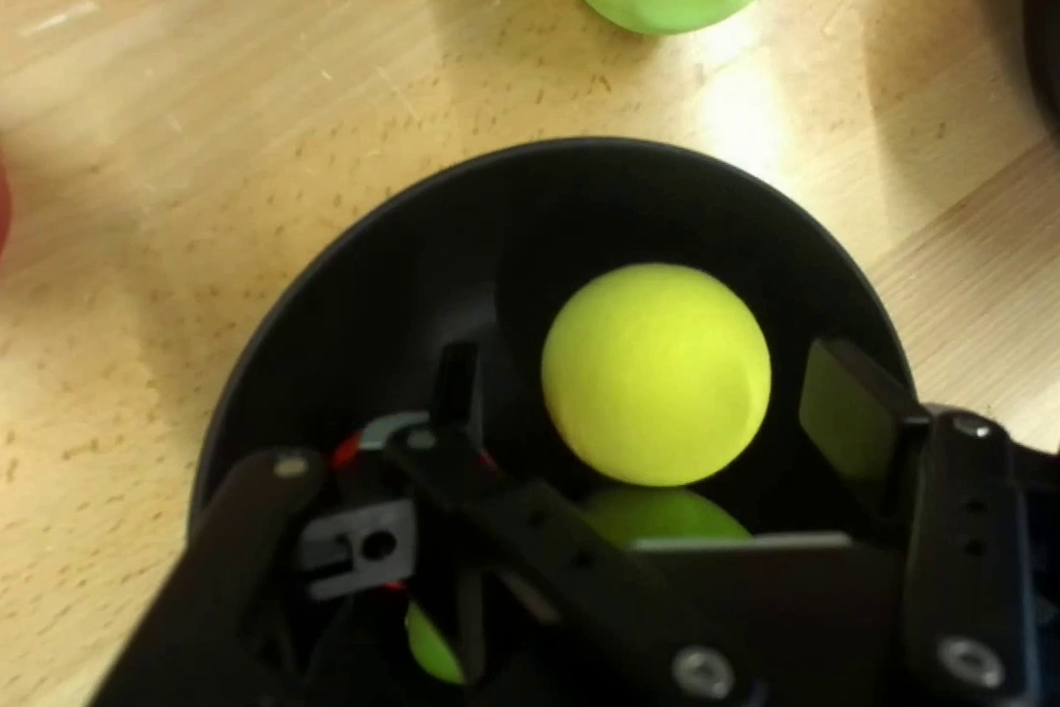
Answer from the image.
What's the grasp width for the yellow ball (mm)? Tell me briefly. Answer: Width-wise, the yellow ball comes in at 58 millimeters.
